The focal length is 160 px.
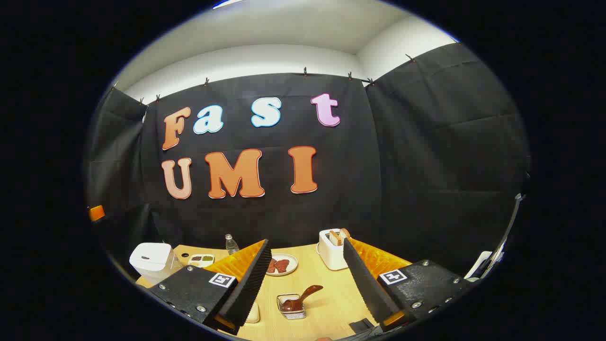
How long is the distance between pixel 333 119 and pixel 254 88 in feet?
2.00

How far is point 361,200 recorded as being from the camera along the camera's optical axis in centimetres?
96.7

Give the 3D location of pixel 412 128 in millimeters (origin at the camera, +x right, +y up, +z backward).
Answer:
(654, 315, -705)

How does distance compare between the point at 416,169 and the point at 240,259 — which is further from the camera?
the point at 416,169

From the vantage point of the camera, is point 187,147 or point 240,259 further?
point 187,147

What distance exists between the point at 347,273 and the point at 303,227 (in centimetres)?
46.4

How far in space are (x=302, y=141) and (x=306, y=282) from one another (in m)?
0.86

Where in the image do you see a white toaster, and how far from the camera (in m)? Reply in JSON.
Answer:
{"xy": [331, 248], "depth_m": 0.535}

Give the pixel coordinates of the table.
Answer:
(326, 303)

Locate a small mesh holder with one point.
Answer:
(295,315)

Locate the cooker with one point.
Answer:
(151, 260)

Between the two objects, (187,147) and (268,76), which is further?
(268,76)

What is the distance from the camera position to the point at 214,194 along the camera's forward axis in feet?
2.69

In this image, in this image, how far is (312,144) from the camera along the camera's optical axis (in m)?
0.92

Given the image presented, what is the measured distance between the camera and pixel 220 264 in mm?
75

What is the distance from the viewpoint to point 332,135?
0.94 m

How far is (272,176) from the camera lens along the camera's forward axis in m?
0.88

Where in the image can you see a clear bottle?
(231,244)

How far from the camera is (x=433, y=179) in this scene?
1.915ft

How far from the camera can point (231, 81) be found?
0.83m

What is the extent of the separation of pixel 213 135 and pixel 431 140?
1.30 meters

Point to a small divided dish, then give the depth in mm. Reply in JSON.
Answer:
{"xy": [200, 260], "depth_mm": 587}

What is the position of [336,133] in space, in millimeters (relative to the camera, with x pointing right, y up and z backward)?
(212, 307, -947)
